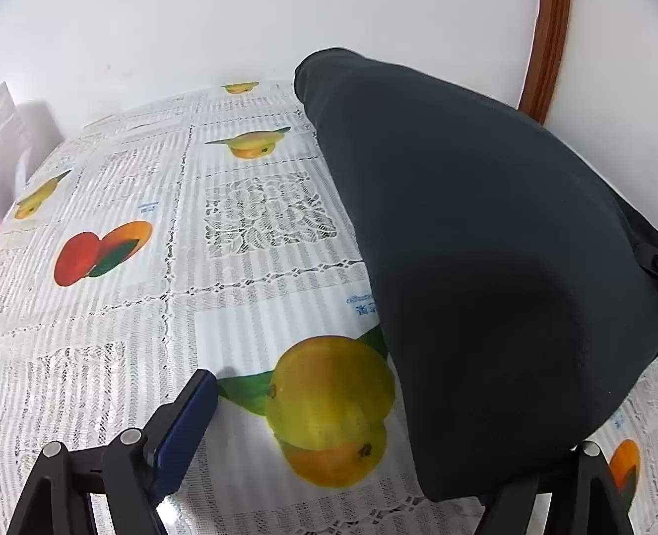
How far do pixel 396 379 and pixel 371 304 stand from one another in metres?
0.039

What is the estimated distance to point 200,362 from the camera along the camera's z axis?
0.119 metres

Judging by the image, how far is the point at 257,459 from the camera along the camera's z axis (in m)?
0.092

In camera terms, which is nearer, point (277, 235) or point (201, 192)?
point (277, 235)

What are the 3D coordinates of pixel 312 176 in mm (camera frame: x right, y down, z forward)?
(-12, -68, 223)

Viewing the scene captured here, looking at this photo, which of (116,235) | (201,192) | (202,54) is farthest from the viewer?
(202,54)

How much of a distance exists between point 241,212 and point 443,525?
20.1cm

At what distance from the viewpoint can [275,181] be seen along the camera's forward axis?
8.57 inches

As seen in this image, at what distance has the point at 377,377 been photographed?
11.9 centimetres

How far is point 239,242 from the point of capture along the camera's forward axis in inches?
6.77

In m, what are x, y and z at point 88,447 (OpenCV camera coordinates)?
(-0.103, 0.074, 0.082)

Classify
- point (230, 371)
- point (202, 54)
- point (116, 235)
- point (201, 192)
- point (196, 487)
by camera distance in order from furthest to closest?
point (202, 54) > point (201, 192) > point (116, 235) > point (230, 371) > point (196, 487)

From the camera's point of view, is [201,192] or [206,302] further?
[201,192]

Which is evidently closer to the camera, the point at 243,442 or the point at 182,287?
the point at 243,442

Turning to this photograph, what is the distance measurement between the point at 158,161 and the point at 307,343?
234mm

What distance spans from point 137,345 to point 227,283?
0.056 m

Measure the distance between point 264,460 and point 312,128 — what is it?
292mm

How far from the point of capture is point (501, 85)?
1.768 feet

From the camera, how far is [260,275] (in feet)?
0.507

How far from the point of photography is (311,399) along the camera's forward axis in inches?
4.38

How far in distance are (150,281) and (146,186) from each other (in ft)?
0.379

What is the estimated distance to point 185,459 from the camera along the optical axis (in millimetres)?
69

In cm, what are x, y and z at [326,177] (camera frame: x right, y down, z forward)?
(-0.1, -6.8, 22.4)
